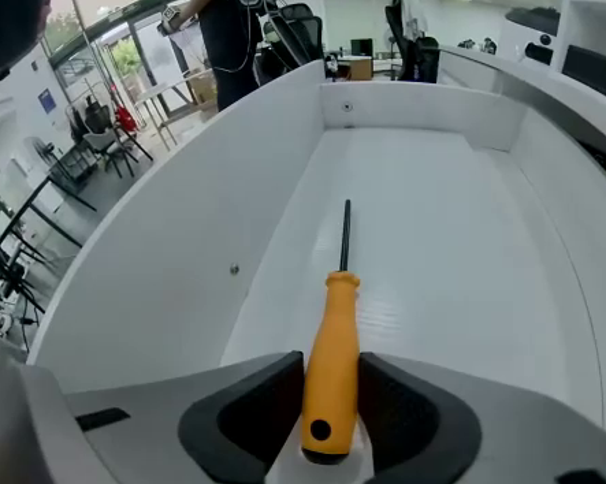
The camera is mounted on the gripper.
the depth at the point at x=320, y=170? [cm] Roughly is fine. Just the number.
22
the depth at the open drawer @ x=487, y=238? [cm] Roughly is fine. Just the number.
12
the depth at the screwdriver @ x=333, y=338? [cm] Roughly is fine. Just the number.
10
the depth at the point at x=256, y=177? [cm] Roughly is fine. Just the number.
15
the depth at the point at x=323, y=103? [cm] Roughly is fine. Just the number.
26
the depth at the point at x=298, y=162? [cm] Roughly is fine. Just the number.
21
